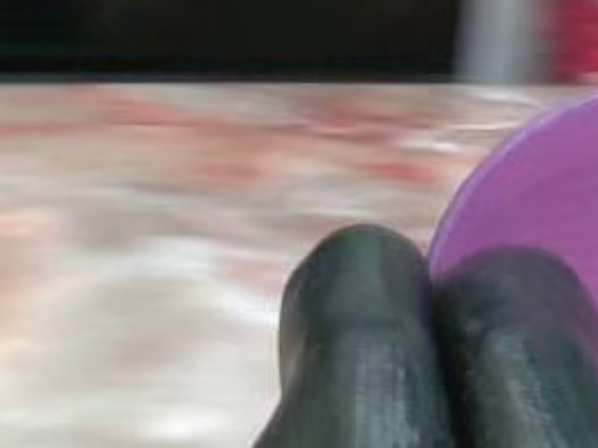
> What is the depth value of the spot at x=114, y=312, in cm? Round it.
45 cm
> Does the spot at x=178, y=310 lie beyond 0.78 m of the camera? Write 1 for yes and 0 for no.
0
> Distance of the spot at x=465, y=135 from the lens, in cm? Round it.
82 cm
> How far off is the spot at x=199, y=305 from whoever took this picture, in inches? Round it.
18 in
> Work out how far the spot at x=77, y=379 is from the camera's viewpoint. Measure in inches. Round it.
16 in
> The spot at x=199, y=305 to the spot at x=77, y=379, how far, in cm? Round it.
8 cm
